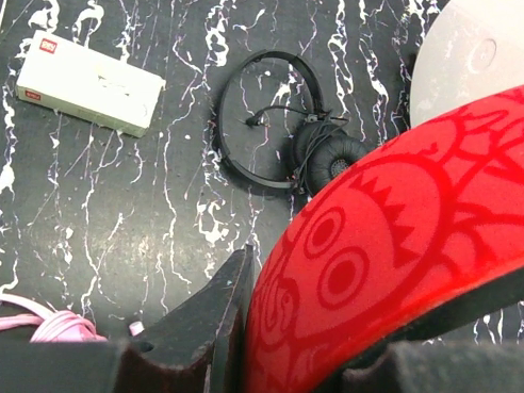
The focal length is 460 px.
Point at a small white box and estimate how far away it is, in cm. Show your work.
Location: (77, 82)
Edges: (78, 116), (101, 54)
Apparent size = √((101 - 78)² + (116 - 54)²) = 66 px
Physical size ≈ 5.9 cm
Distance from the camera = focal length × physical size / apparent size = 460 × 5.9 / 66 = 41.1 cm
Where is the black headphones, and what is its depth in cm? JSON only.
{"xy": [327, 151], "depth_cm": 45.8}
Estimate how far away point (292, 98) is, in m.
0.533
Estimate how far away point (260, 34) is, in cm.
52.7
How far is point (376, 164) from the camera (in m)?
0.079
